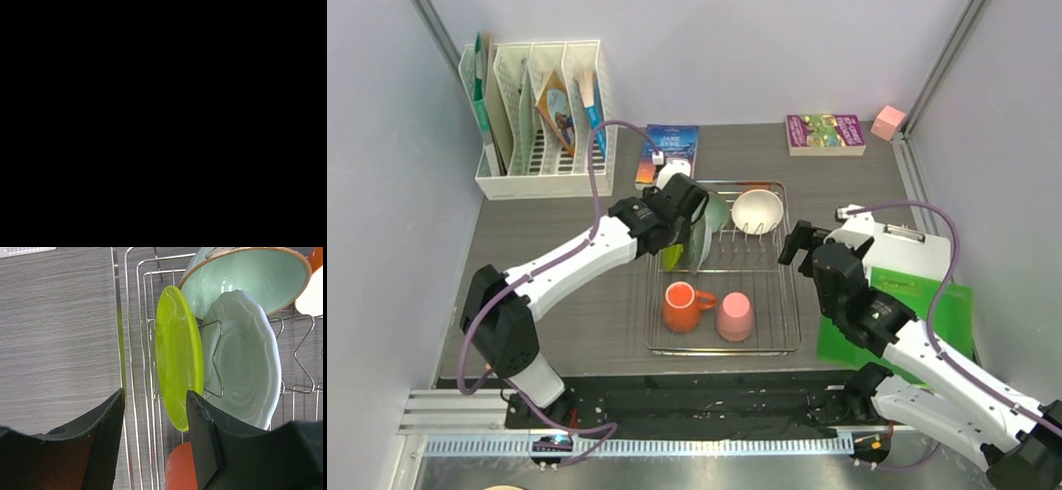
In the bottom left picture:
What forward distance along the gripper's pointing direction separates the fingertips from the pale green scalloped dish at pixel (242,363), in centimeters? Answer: About 3.8 cm, forward only.
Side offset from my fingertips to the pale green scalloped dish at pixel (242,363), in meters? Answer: Should be 0.077 m to the right.
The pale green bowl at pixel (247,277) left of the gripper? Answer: No.
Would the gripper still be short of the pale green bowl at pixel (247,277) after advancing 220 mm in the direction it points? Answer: No.
